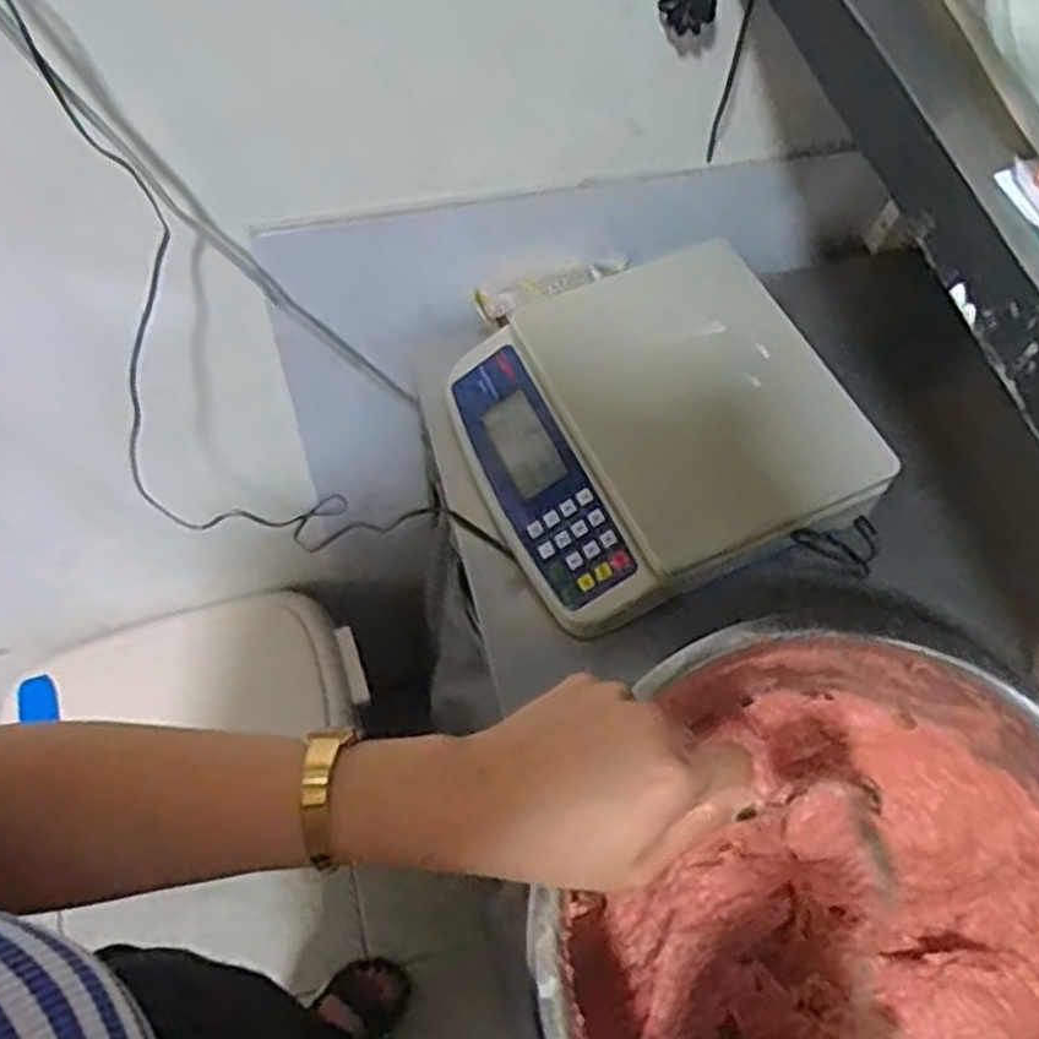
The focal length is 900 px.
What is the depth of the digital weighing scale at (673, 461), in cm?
58.7
